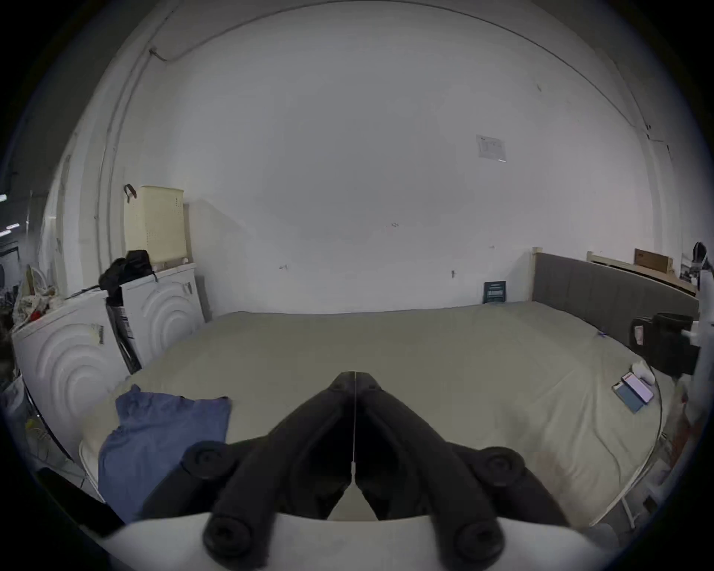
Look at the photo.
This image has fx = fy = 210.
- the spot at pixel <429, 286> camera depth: 116.3 centimetres
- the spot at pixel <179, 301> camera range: 91.0 centimetres
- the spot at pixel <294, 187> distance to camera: 105.2 centimetres
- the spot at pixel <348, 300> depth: 118.9 centimetres
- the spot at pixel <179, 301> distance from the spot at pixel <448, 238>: 156.7 centimetres
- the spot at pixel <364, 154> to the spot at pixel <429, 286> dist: 82.4 centimetres
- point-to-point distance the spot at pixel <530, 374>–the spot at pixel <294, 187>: 133.2 centimetres
